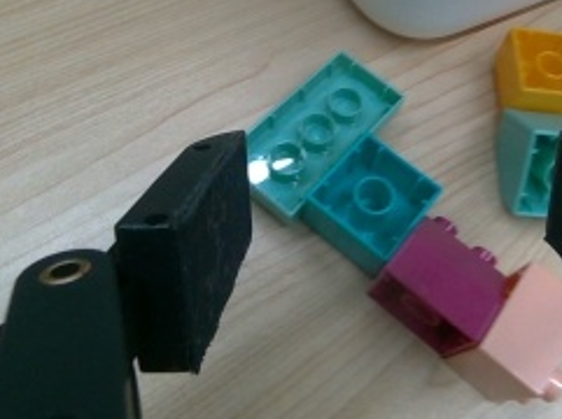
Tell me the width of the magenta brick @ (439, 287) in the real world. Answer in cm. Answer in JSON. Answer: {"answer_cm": 3.1}
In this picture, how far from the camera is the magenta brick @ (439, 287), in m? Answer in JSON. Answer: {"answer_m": 0.140}
